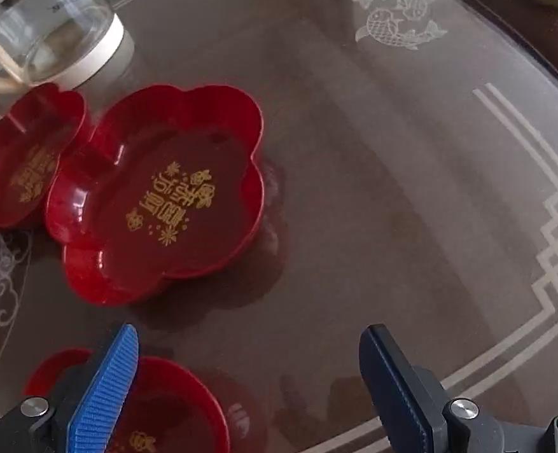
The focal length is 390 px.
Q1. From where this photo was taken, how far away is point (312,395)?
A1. Roughly 214 mm.

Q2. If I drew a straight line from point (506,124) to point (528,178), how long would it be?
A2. Roughly 48 mm.

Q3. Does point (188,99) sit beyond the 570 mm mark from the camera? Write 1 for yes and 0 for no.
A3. 0

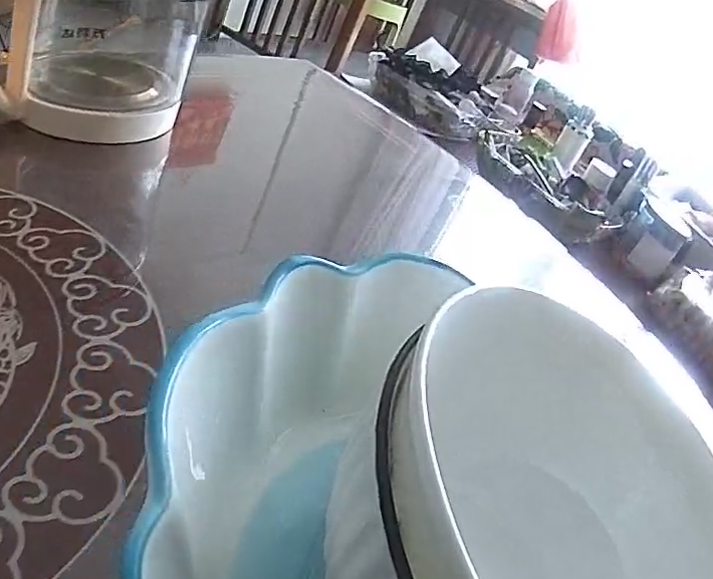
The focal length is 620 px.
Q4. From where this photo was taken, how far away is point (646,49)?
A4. Roughly 2821 mm.

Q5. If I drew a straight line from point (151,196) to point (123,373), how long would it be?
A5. Roughly 176 mm.

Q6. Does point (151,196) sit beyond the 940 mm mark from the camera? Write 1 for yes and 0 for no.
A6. 0

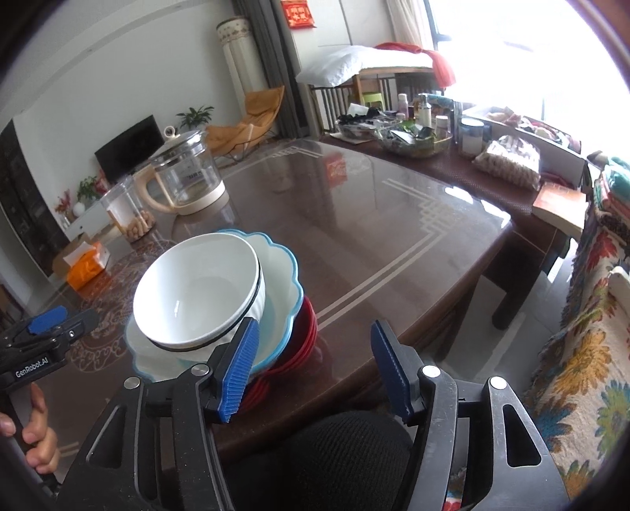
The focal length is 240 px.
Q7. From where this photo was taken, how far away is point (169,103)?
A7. Roughly 2031 mm.

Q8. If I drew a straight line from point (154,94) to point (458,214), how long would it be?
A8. Roughly 3165 mm.

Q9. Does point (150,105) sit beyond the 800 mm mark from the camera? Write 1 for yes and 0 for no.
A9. 1

